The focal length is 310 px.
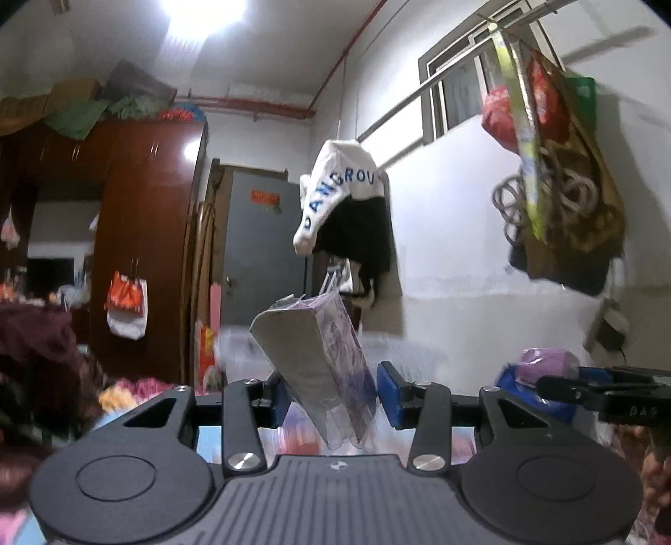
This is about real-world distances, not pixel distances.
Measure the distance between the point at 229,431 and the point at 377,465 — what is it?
1.53 inches

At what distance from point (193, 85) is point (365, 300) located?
9.340 feet

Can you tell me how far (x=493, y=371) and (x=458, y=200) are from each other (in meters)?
0.625

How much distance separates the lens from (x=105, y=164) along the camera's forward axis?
183.9 centimetres

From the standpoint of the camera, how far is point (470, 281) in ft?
3.278

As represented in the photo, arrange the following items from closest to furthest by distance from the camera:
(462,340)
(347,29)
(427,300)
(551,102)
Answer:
(551,102)
(462,340)
(427,300)
(347,29)

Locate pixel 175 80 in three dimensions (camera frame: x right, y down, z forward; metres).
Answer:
(-1.650, -2.249, 2.328)

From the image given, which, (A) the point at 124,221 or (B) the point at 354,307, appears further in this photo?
(A) the point at 124,221

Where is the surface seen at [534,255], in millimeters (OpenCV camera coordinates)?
(409, -86, 543)

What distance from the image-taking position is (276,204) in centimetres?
272.7

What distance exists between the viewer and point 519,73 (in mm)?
500

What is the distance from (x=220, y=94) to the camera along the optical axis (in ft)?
8.353

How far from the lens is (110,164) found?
185.9 centimetres

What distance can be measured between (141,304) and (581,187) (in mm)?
2428

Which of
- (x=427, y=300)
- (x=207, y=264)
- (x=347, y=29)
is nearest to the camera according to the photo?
(x=427, y=300)

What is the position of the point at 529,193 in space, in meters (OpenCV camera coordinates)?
(0.377, -0.204, 0.499)

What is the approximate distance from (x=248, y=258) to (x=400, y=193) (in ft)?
5.332

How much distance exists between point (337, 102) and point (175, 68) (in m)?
1.724

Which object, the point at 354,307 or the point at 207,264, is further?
the point at 207,264

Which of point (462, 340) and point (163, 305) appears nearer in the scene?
point (462, 340)

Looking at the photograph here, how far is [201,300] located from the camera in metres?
2.478

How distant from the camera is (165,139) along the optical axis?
202.6 cm

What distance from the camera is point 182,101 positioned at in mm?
2360
